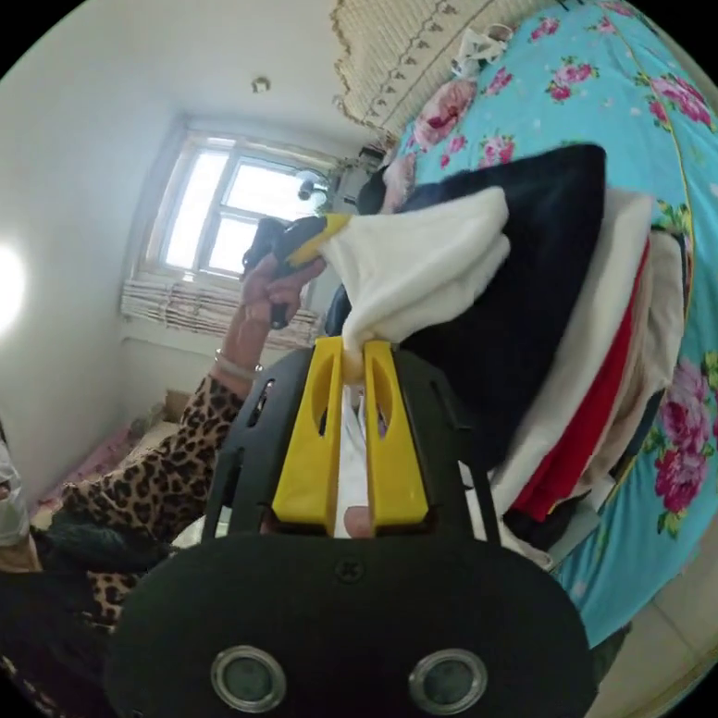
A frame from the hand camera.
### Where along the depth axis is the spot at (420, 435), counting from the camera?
about 0.08 m

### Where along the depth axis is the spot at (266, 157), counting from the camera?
about 2.22 m

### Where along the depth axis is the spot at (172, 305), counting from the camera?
about 2.20 m

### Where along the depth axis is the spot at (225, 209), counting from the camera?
about 2.34 m

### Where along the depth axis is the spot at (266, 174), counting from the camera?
about 2.34 m

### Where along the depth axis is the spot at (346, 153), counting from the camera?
about 2.18 m

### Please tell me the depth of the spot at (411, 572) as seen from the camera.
about 0.04 m

